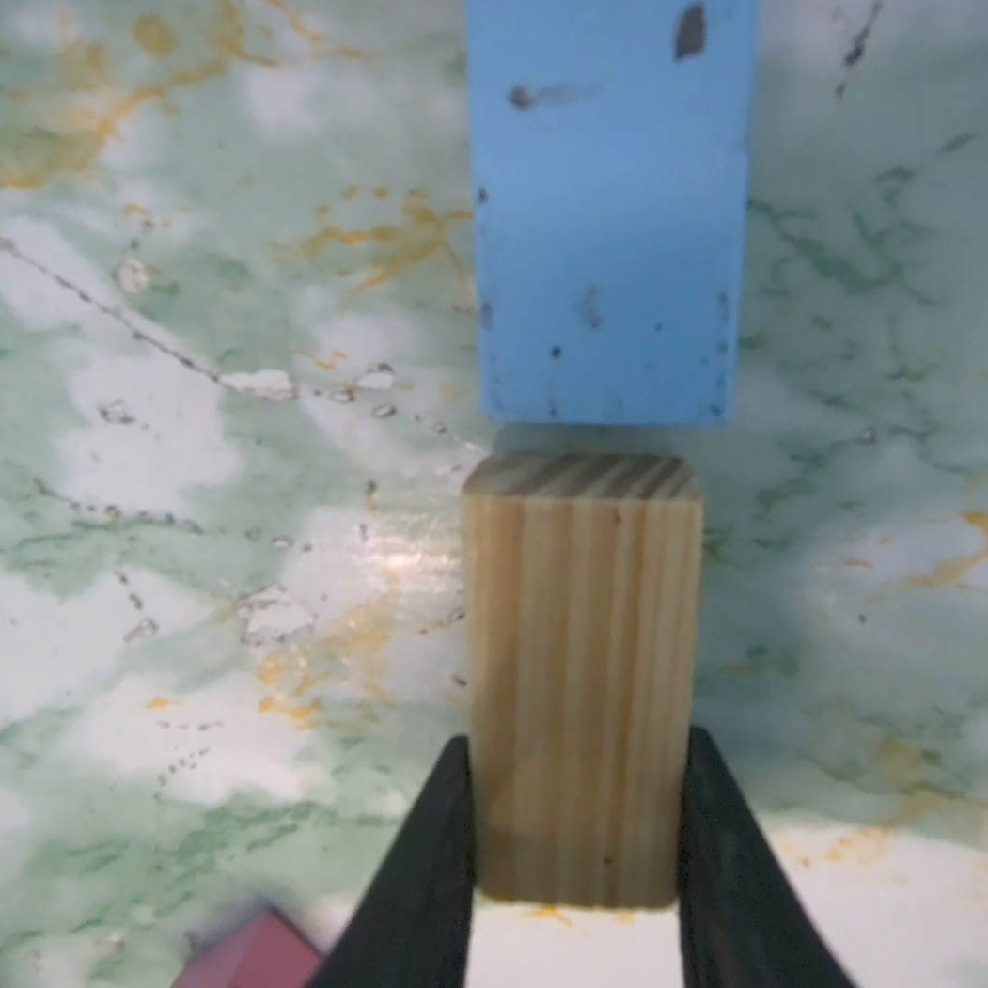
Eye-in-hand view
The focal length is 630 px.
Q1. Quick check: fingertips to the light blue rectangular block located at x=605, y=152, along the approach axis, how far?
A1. 6 mm.

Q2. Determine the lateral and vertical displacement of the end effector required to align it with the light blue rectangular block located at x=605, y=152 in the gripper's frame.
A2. Right: 5 mm, up: 81 mm.

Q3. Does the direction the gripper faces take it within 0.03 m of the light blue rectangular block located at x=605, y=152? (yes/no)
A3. No.

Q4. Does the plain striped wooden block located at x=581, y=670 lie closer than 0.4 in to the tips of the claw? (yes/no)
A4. No.

